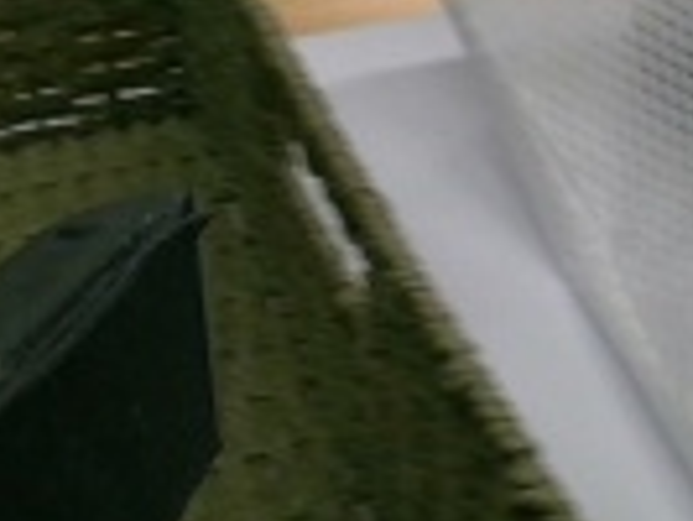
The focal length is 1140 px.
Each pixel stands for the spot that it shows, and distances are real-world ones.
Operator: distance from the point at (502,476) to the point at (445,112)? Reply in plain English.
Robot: About 30.6 centimetres apart.
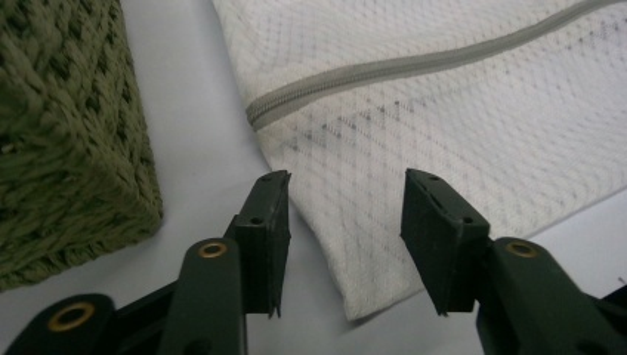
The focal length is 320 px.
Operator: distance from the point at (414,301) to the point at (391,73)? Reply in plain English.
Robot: About 9.9 centimetres apart.
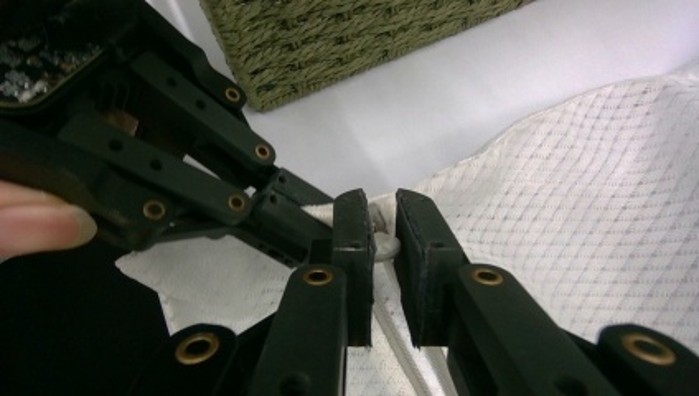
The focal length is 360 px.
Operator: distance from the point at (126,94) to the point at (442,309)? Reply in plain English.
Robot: About 9.6 centimetres apart.
